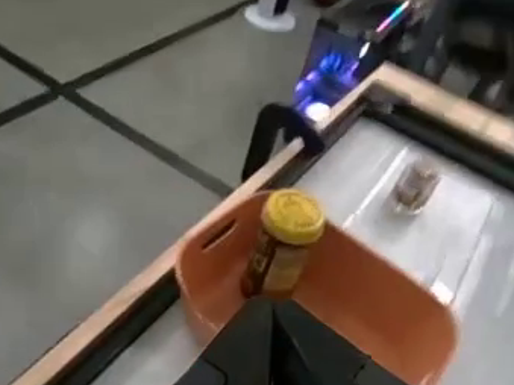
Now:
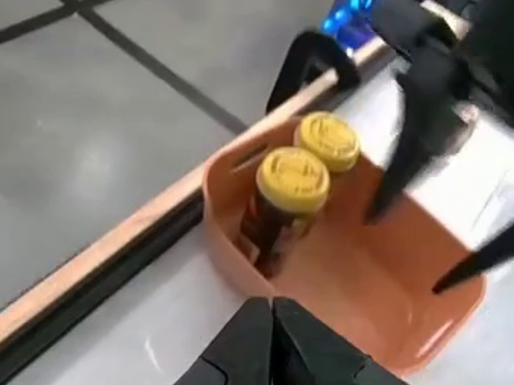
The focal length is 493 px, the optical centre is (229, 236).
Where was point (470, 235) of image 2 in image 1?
[444, 285]
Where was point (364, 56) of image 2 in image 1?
[324, 127]
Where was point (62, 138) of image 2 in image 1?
[53, 216]
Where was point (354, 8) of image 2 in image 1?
[323, 70]
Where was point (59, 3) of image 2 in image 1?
[44, 89]
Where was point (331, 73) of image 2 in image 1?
[297, 141]
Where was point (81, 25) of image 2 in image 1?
[66, 107]
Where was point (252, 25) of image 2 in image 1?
[230, 93]
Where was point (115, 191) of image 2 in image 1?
[108, 264]
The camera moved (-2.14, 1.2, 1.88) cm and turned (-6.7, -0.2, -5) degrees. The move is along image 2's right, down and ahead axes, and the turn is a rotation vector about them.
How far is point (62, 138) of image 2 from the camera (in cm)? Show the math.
Match in image 1: (53, 216)
Lens distortion: small
With the camera's turn undone = (53, 216) rotated by (6.7, 0.2, 5) degrees = (58, 142)
Parallax in x = 58 - 62 = -4 px, too small to triangulate
Estimated depth ≈ 155.7 cm
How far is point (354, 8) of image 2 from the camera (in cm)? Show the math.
Match in image 1: (323, 70)
Lens distortion: small
With the camera's turn undone = (323, 70) rotated by (6.7, 0.2, 5) degrees = (347, 12)
Parallax in x = 347 - 354 = -7 px, too small to triangulate
Estimated depth ≈ 172.9 cm
